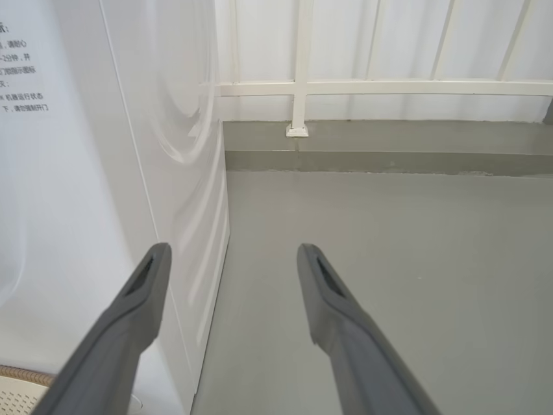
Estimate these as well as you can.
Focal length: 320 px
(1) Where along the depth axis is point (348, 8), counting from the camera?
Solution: 912 mm
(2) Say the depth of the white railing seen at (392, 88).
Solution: 969 mm
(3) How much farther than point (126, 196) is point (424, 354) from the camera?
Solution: 338 mm
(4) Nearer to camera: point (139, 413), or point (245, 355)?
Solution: point (139, 413)
